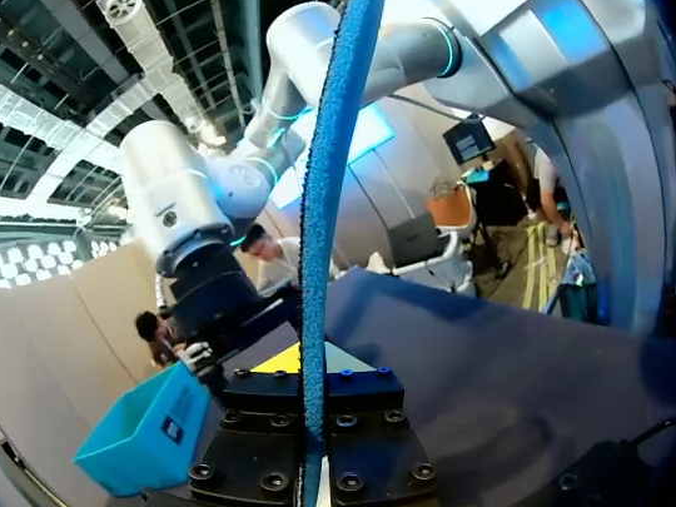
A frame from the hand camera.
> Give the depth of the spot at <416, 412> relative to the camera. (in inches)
11.5
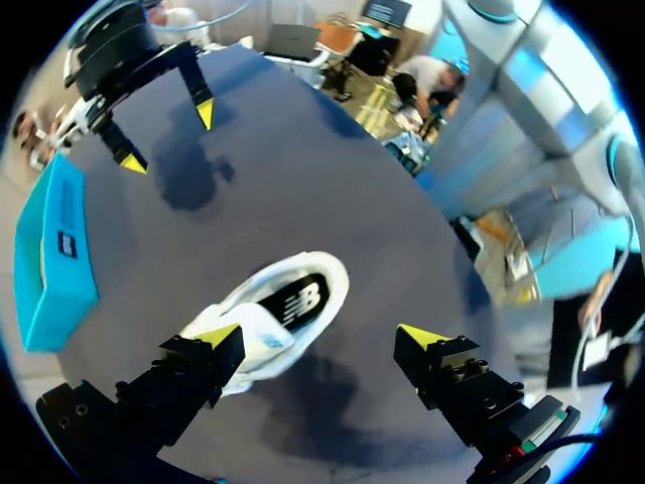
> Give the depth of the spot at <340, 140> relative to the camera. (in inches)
15.1
